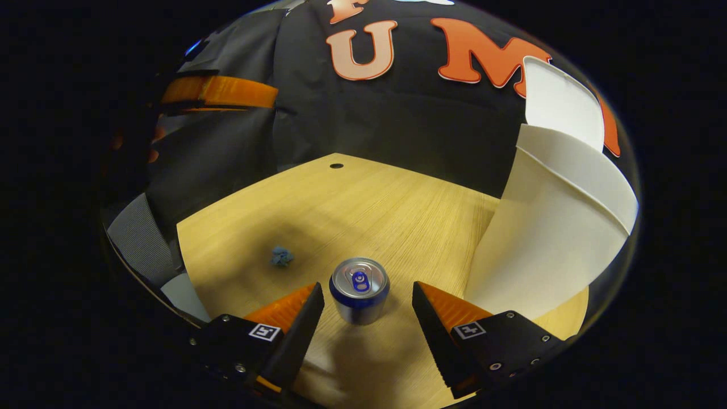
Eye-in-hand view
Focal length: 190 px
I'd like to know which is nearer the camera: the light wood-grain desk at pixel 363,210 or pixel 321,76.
It's the light wood-grain desk at pixel 363,210.

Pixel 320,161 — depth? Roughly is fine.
That's 28 inches.

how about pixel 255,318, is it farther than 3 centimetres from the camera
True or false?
True

